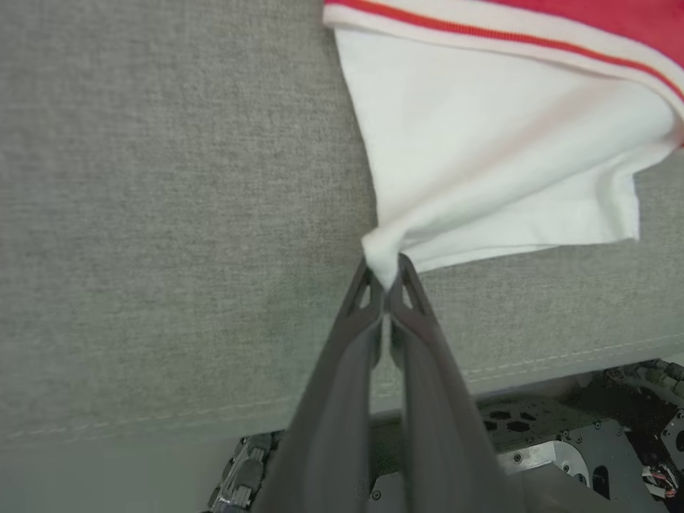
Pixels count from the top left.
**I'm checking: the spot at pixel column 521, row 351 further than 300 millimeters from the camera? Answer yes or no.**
No.

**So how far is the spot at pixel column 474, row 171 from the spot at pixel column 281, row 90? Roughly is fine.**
Approximately 7 centimeters.

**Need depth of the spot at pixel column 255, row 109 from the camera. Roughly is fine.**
Approximately 11 centimeters.

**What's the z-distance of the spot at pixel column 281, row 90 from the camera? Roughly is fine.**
Approximately 11 centimeters.

